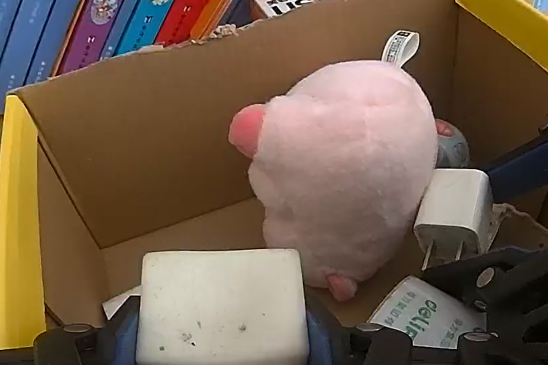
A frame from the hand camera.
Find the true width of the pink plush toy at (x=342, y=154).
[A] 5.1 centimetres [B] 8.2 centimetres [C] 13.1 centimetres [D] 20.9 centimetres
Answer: B
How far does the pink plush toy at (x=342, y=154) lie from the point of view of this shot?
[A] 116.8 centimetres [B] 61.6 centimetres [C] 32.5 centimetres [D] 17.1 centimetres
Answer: D
